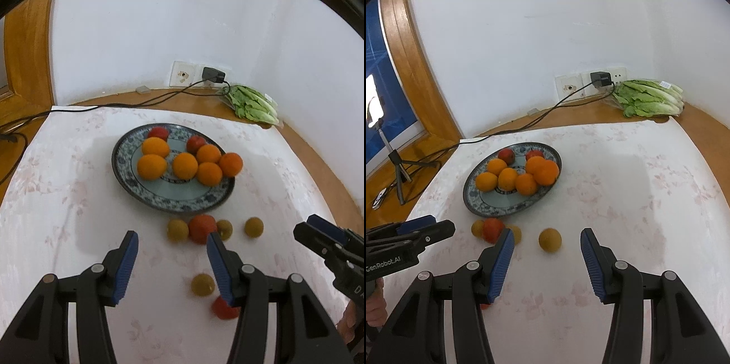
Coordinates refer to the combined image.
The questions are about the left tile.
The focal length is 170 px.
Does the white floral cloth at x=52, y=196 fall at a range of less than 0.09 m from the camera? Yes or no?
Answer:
No.
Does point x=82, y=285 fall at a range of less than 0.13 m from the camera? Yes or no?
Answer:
Yes.
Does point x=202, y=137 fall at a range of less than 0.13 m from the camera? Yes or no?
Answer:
No.
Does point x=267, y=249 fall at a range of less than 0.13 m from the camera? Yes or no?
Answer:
No.
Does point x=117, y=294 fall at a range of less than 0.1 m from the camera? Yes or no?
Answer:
Yes.
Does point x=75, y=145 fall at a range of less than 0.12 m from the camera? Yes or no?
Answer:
No.
